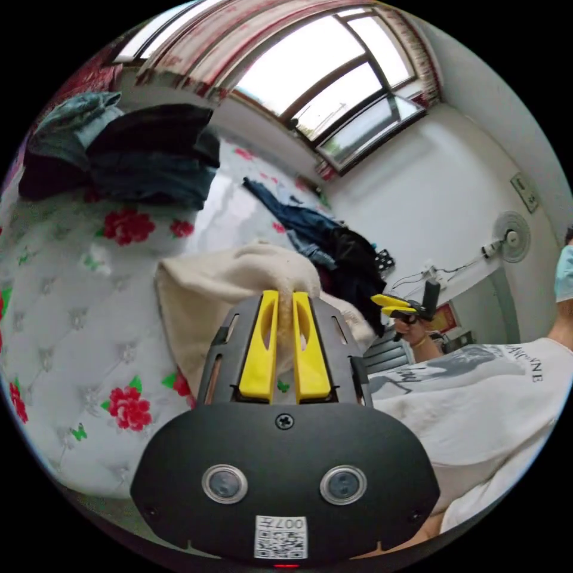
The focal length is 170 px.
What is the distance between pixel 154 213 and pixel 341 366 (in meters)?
0.573

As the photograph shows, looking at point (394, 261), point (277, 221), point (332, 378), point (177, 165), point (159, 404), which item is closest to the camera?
point (332, 378)

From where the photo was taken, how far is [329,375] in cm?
6.8

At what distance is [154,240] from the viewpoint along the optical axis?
338mm

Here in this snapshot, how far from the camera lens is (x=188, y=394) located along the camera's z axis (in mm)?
248

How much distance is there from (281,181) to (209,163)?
46.56 inches

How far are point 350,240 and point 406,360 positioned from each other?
1.531 metres

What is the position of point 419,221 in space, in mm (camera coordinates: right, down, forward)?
(1445, -767, 1418)

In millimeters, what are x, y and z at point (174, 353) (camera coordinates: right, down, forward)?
(-218, 119, 263)

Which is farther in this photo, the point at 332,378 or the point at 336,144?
the point at 336,144

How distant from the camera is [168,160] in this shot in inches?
10.05

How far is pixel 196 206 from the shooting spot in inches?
16.42

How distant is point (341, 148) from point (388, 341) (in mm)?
2539

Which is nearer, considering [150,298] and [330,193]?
[150,298]

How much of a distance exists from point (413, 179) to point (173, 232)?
2.308 meters

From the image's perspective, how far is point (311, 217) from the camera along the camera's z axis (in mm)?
845

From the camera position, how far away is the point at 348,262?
2.450ft

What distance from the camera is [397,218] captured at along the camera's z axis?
1.577 metres

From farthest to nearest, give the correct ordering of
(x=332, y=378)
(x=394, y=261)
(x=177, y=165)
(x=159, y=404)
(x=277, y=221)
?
(x=394, y=261) > (x=277, y=221) > (x=177, y=165) > (x=159, y=404) > (x=332, y=378)

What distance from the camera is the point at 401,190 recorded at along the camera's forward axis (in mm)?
1473

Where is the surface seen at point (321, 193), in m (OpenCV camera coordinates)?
(0.445, -1.340, 2.053)

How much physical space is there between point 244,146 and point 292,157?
0.652 m

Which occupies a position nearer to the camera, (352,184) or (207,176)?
(207,176)
